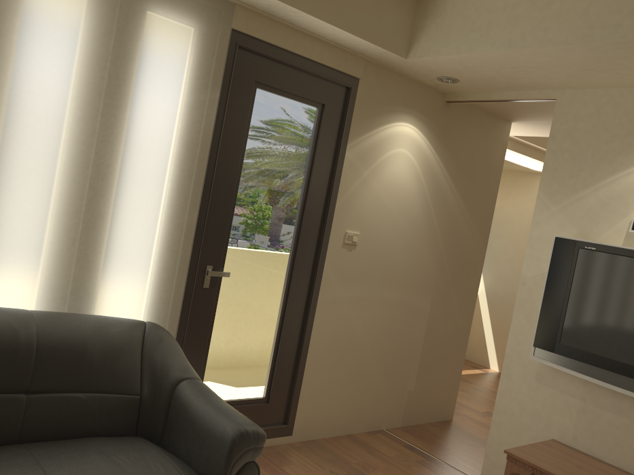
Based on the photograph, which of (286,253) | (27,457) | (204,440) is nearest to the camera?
(27,457)

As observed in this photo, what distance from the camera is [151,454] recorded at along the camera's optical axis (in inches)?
98.6

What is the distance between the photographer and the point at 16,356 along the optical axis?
95.1 inches

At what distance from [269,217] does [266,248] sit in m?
0.19

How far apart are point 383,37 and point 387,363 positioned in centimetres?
237

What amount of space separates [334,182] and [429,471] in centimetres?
202

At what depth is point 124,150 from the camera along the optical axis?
2984 millimetres

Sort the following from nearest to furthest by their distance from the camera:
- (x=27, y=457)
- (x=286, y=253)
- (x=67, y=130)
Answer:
(x=27, y=457) → (x=67, y=130) → (x=286, y=253)

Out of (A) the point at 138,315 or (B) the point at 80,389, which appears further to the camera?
(A) the point at 138,315

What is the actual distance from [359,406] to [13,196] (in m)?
2.82

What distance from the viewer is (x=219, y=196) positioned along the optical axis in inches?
135

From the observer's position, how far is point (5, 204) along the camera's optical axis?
2.67 m

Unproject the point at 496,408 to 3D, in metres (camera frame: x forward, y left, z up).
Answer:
(3.93, -1.16, -1.10)

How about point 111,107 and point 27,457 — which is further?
point 111,107

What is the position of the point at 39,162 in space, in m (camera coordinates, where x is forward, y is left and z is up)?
(2.73, 1.27, 0.35)

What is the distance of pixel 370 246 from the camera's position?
4260mm

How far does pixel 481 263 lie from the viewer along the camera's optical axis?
517cm

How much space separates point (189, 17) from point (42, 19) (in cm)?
74

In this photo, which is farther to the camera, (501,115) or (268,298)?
(501,115)

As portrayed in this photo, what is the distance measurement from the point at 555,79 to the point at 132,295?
2.74m

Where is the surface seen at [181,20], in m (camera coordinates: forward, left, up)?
(3.07, 0.70, 1.11)

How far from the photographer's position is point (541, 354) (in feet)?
11.9

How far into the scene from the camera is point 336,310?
4.14 meters
